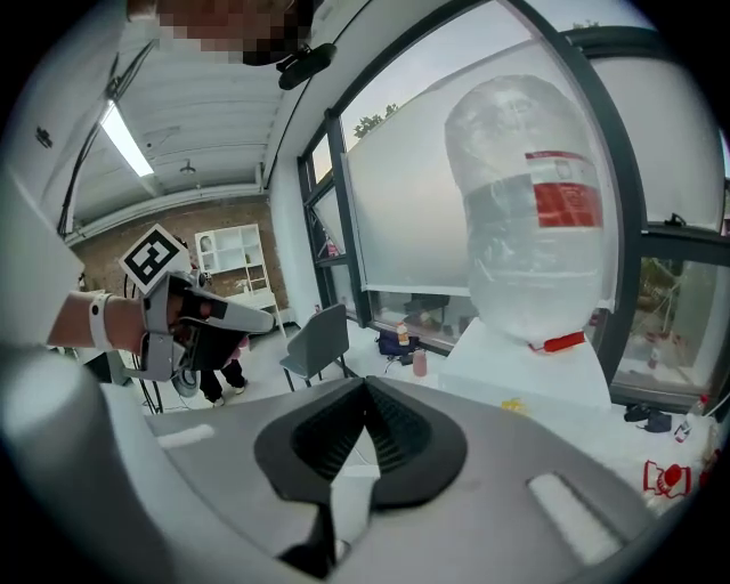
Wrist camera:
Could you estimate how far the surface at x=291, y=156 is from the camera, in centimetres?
About 201.4cm.

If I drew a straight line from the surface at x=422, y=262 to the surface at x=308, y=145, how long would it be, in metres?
Just about 2.202m.

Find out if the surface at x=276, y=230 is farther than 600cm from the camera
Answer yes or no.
No

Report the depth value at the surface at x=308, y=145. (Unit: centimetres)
It's 183.5cm away.

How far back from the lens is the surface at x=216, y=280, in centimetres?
That's 243.4cm.

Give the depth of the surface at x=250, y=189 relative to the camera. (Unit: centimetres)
It's about 245.2cm away.

